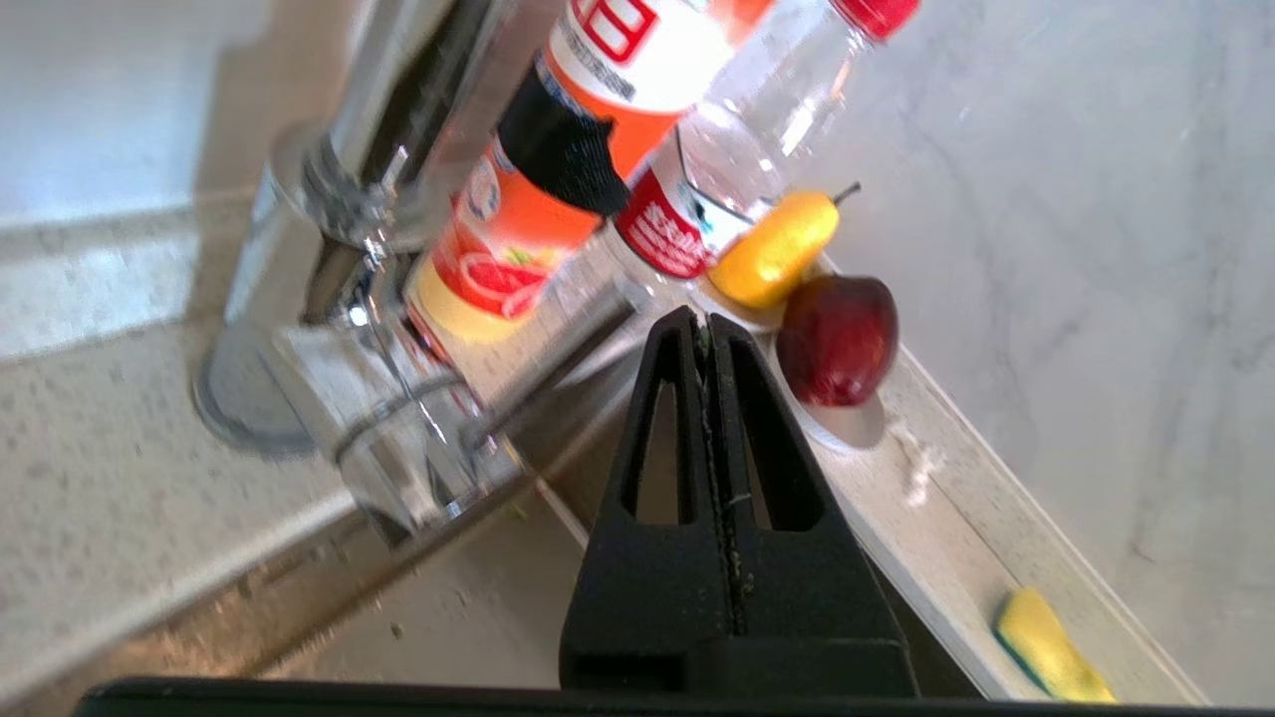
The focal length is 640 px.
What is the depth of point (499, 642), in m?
0.46
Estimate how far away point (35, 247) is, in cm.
16.6
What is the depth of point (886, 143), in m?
0.43
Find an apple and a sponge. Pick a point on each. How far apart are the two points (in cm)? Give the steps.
Apple: pixel (837, 340), depth ≈ 39.0 cm
Sponge: pixel (1047, 637), depth ≈ 39.9 cm
Offset in the image plane ≈ 23.2 cm
Depth offset = 39.9 − 39.0 = 0.9 cm
Distance = √(offset in the image plane² + depth offset²) = √(23.2² + 0.9²) = 23.2 cm
